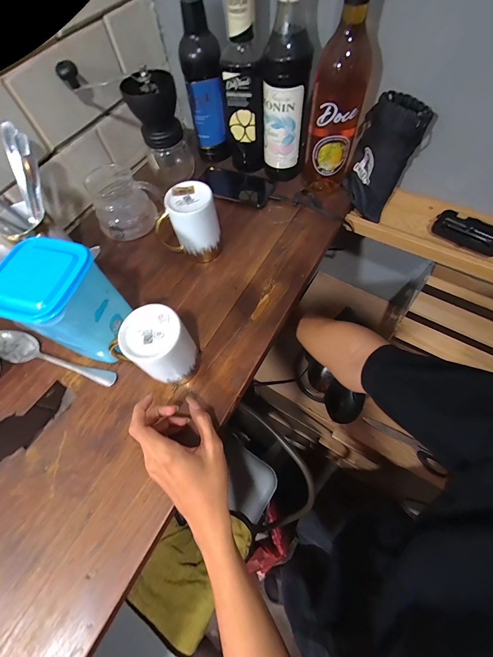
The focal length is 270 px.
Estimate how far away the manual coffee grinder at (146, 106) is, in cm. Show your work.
Edges: (65, 59), (179, 182)
Physical size ≈ 30.2 cm
Size in the image = sqrt((179 - 65)^2 + (182 - 59)^2) = 168 px
Depth = focal length * physical size / size in the image = 270 * 30.2 / 168 = 48.5 cm
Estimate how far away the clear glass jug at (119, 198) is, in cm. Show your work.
Edges: (88, 197), (163, 197)
Physical size ≈ 13.1 cm
Size in the image = 163 - 88 = 75 px
Depth = focal length * physical size / size in the image = 270 * 13.1 / 75 = 47.2 cm
